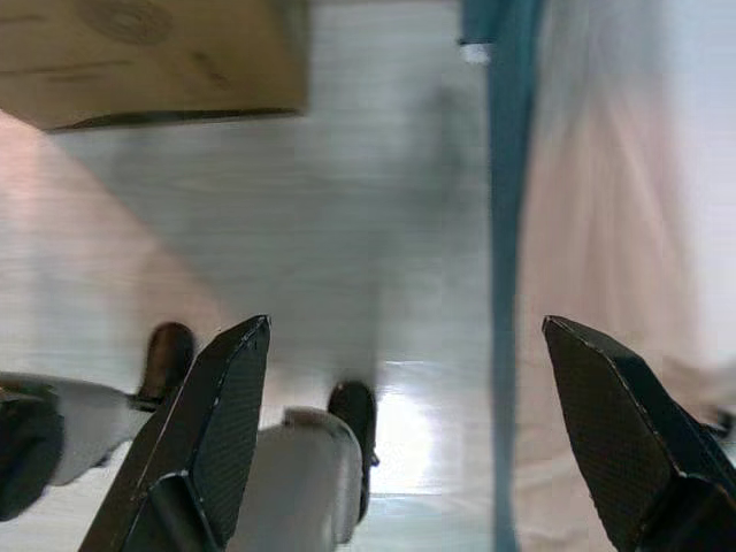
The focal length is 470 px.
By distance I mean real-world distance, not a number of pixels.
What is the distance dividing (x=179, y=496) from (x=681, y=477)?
0.072 m

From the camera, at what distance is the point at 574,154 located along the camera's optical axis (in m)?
0.382

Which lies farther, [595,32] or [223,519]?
[595,32]

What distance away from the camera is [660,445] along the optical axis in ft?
0.228

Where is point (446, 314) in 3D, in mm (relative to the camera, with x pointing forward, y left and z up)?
(656, -113, -62)

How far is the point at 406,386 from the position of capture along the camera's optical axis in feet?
2.111

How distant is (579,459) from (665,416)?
2.5 centimetres

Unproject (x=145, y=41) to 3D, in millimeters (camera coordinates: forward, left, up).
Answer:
(521, 249, 257)

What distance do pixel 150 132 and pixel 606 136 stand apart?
0.755 metres

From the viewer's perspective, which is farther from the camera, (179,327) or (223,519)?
(179,327)

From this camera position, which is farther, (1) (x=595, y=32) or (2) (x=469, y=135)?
(2) (x=469, y=135)

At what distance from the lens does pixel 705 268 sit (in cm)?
25.0

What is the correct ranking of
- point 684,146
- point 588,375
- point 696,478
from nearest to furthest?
point 696,478 → point 588,375 → point 684,146

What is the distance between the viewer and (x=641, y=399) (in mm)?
76

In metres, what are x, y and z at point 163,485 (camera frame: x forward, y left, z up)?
(0.065, 0.029, -0.030)

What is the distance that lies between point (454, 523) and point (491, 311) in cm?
28.7

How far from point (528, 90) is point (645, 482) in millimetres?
504

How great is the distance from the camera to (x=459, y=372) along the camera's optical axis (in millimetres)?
641

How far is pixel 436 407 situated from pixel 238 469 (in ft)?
1.916

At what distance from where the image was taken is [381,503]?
617mm

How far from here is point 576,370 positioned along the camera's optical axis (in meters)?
0.096

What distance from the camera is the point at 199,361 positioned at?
8.6 centimetres

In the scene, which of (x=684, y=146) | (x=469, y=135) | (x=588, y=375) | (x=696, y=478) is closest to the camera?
(x=696, y=478)
